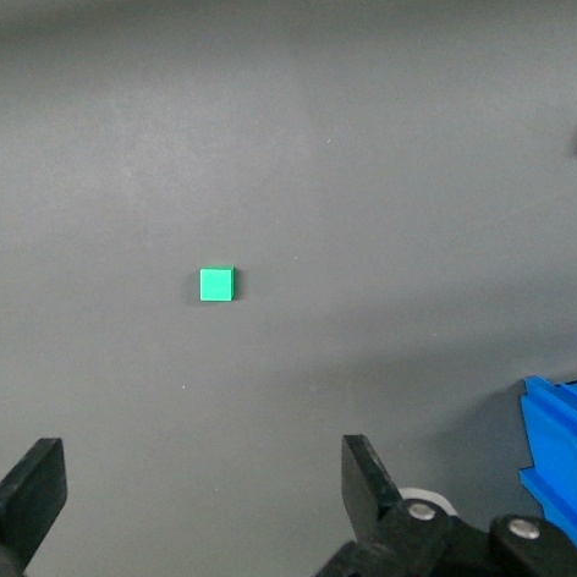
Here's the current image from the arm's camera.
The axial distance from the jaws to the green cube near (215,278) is 389 millimeters.
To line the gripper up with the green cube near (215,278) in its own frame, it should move 12 millimeters left and 41 millimeters up.
